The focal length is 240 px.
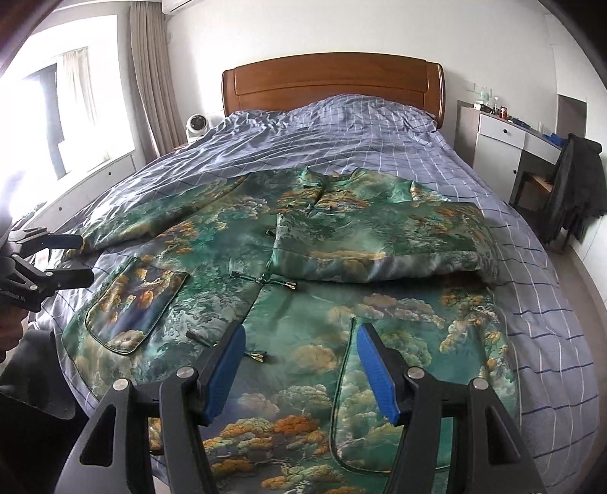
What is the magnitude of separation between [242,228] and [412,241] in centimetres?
24.5

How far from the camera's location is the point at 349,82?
1.394 m

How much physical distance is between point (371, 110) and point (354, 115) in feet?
0.402

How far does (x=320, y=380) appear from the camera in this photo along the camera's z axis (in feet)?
0.525

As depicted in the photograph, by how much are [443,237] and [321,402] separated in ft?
0.728

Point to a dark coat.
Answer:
(575, 186)

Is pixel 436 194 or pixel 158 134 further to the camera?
pixel 158 134

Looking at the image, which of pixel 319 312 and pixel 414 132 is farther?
pixel 414 132

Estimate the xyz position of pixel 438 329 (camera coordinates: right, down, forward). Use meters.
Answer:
(0.126, 0.074, 0.182)

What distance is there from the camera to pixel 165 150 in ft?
6.386

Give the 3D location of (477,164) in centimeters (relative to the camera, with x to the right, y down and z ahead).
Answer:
(116.7, -58.0, 118.8)

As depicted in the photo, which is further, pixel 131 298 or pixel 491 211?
pixel 491 211

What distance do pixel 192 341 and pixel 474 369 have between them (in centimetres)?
25.9

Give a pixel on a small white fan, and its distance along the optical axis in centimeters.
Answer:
[196, 127], 185.9 centimeters

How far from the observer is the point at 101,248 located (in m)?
0.376

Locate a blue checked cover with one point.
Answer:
(343, 129)

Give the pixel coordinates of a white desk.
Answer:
[507,133]

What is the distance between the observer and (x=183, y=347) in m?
0.184

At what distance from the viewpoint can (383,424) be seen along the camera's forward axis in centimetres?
12.3

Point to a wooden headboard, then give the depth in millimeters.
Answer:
(331,79), 1411 millimeters

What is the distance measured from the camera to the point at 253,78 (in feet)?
5.013

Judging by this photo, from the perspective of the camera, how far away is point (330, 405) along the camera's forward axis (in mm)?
142
